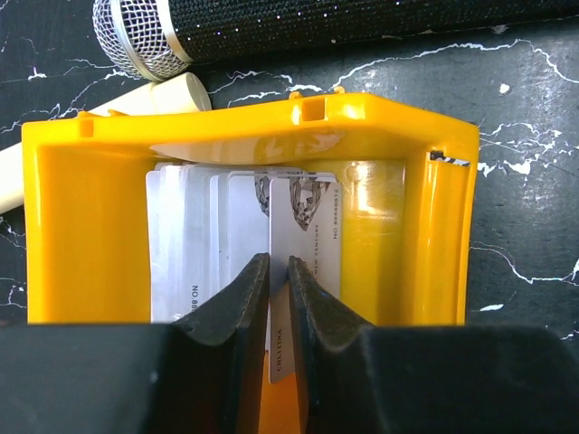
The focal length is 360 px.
### lateral delta fingertips to the yellow bin located at (x=81, y=227)
90mm left

### Tell me the along-axis distance from the gripper's tips to the yellow bin located at (x=81, y=227).
18mm

